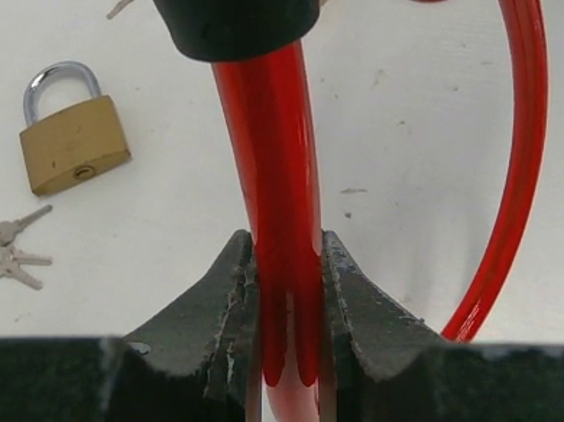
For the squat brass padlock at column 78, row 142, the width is 2.6 in.
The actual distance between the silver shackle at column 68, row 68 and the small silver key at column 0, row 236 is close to 5.1 in.
